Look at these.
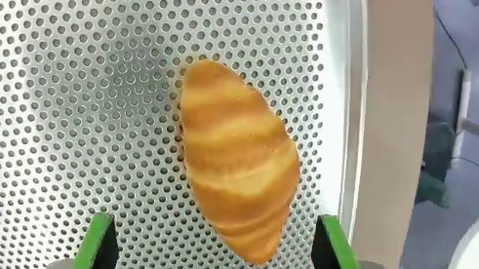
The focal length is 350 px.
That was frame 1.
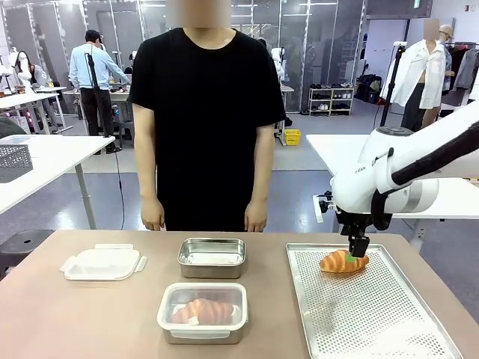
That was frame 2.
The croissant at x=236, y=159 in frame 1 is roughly 0.065 meters across.
